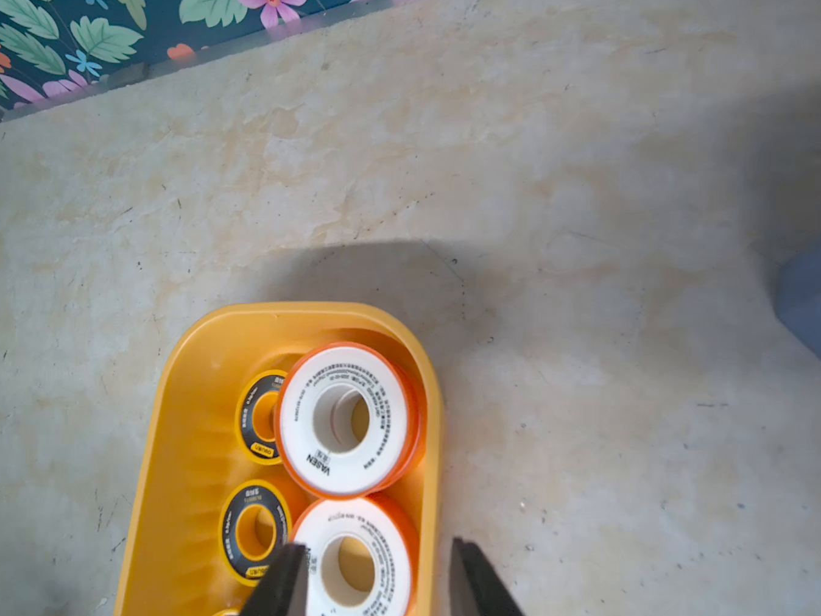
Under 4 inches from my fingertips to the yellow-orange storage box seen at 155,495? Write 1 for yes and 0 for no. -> 0
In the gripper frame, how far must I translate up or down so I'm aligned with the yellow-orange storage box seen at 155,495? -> 3.4 inches down
